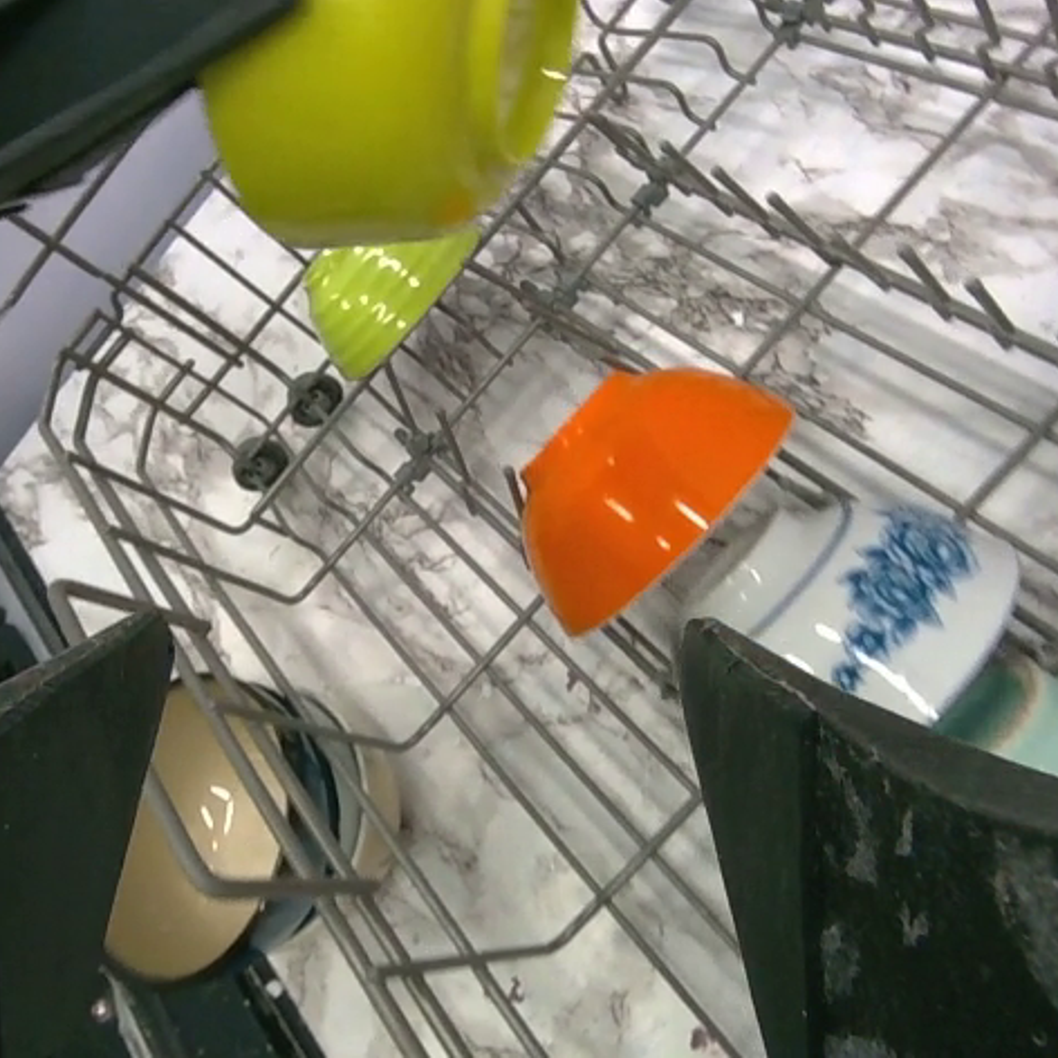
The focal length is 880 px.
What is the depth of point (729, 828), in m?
0.122
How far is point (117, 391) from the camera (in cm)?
68.3
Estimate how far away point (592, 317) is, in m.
0.481
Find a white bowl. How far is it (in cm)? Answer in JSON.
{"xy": [886, 599], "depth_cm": 23.6}
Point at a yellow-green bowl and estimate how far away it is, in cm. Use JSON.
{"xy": [368, 294], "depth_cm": 41.5}
